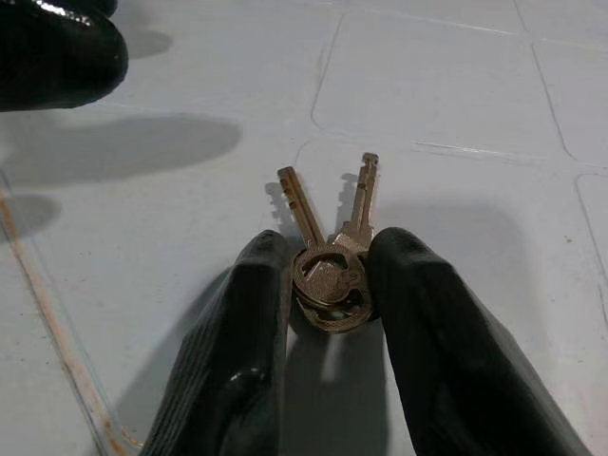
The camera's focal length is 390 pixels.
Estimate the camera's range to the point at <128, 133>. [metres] About 0.135 m
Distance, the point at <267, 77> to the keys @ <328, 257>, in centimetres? About 8.6 cm
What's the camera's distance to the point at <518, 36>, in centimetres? About 21.8 cm
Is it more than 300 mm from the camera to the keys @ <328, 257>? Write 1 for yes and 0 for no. 0
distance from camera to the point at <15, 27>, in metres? About 0.073 m
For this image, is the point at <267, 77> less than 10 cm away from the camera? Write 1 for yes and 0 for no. 0
